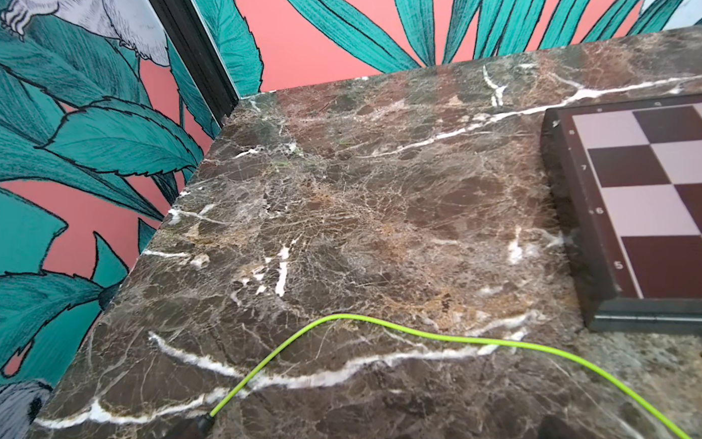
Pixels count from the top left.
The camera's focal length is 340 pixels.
Give the depth of pixel column 253, row 75 relative to the camera. (in centimetres) No need to be exact. Spell it out.
Answer:
Forty-four centimetres
Based on this photo, what's the distance between the wired earphones located at column 416, row 334 and pixel column 56, row 17, in centimetres? No need to be exact. Spell it out.
Answer:
Thirty-five centimetres
What's the depth of the wired earphones located at column 416, row 334 in this frame, in centimetres? No need to be exact. Spell it out.
Answer:
Seventeen centimetres
